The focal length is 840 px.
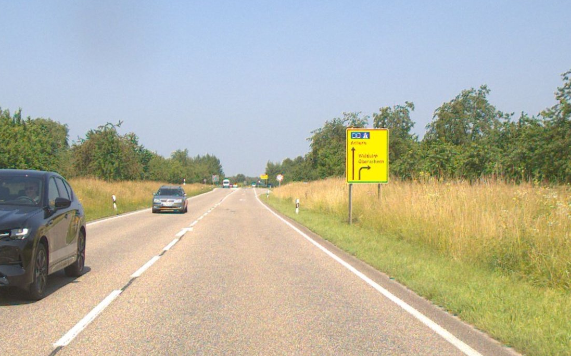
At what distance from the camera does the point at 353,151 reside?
3428 cm

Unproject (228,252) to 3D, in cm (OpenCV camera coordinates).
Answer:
(-134, 166, 1947)

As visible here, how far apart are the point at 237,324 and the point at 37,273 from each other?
3456 mm

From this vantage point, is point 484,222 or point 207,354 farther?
point 484,222

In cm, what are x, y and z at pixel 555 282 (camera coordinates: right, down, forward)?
(400, 148, 1262)

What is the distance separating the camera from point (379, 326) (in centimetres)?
951

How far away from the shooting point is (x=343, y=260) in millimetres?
18008

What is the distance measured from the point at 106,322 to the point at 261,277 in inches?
203

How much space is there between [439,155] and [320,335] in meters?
59.6

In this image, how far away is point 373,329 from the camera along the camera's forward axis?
9208 mm

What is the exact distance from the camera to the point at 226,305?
10.8 m

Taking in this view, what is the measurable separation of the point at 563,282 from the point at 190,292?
540 centimetres

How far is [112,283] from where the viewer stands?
42.4ft

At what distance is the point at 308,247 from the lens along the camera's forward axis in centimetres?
2166

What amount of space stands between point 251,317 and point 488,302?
2912mm

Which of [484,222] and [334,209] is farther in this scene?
[334,209]

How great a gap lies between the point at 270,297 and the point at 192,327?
8.79 feet

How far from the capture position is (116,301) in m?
11.0

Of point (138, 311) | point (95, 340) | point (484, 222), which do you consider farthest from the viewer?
point (484, 222)

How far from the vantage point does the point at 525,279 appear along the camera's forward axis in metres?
13.6

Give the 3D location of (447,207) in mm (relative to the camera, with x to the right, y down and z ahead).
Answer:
(4309, 759, 22594)

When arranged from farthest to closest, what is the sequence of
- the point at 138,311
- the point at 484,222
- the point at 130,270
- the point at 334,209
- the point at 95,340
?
the point at 334,209 > the point at 484,222 > the point at 130,270 > the point at 138,311 > the point at 95,340

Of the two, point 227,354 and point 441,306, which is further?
point 441,306
